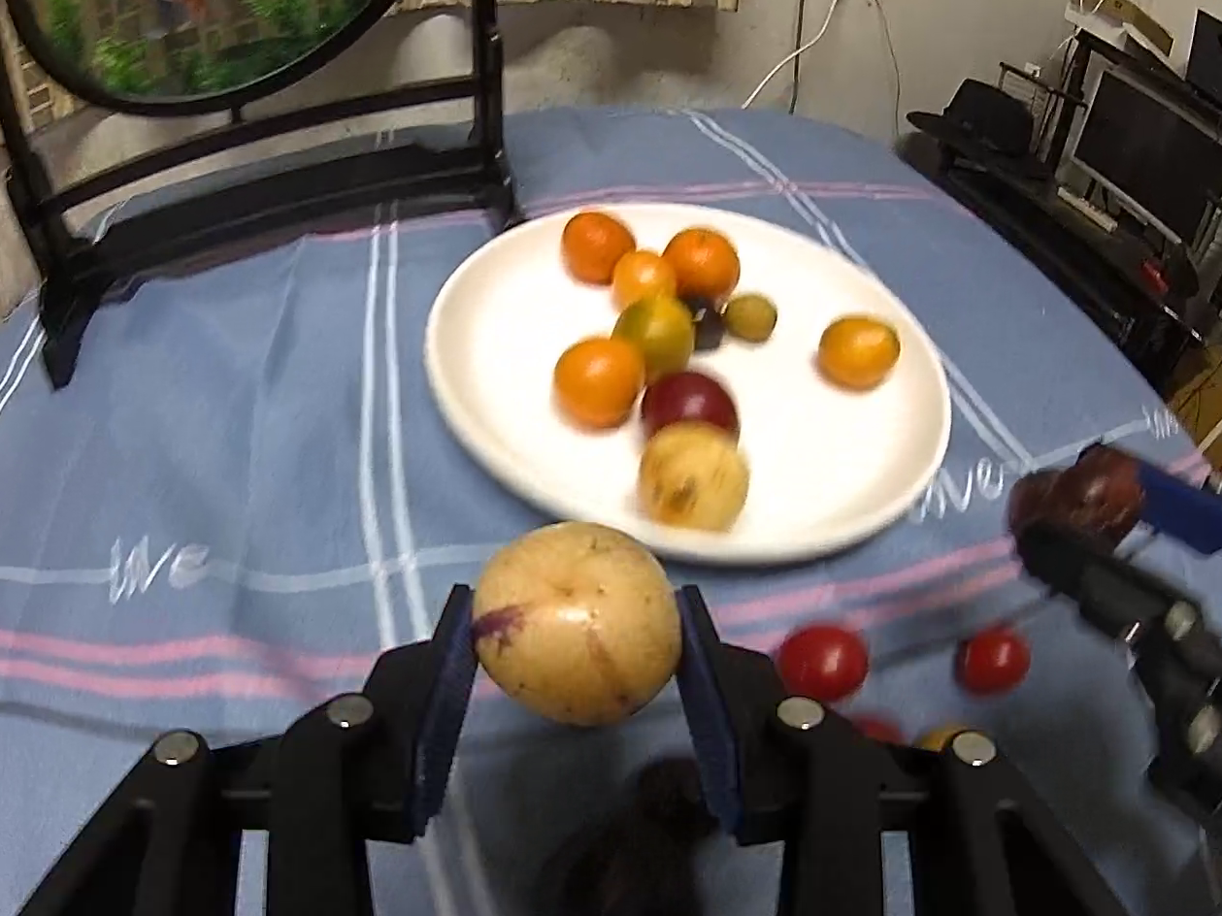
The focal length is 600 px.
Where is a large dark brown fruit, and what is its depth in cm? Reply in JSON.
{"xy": [682, 398], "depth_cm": 22.2}
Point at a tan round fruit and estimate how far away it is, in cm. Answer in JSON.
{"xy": [575, 617], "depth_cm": 9.8}
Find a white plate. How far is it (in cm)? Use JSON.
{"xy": [840, 464], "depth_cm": 25.4}
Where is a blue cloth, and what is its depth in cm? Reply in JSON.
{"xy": [246, 503], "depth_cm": 23.6}
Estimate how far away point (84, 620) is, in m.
0.188
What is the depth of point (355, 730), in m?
0.073
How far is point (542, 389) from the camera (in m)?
0.280
